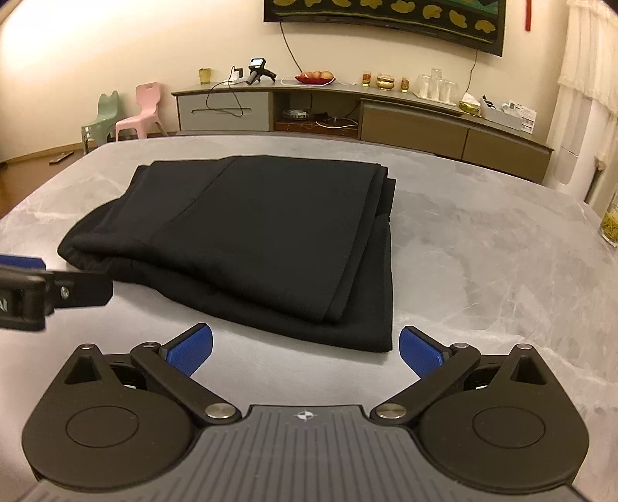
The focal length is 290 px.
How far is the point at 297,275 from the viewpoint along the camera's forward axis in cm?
23.2

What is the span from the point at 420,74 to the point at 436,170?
4.942 feet

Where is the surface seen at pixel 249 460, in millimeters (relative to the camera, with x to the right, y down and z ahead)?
(-11, 38, 44)

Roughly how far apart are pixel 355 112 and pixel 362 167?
4.920 ft

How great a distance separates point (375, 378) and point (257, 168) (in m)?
0.265

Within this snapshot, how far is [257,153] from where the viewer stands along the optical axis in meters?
0.484

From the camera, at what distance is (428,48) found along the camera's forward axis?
1344mm

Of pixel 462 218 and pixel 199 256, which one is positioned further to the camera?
pixel 462 218

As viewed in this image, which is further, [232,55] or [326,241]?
[232,55]

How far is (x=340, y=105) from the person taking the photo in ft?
5.267

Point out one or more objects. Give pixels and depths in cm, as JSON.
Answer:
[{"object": "garment", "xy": [247, 232], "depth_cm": 26.1}, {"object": "sideboard", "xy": [410, 128], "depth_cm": 139.5}, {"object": "red dish", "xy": [315, 77], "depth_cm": 150.6}]

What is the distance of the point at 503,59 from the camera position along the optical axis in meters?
1.237

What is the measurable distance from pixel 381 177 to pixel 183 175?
0.806ft

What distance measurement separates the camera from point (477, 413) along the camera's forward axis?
2.00 inches

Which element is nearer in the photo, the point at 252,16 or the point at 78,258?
the point at 78,258

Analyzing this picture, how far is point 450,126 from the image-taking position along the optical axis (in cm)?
133.0

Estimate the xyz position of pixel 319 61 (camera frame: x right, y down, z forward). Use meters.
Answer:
(0.067, -1.274, 1.538)

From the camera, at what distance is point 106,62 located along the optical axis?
155.8 cm
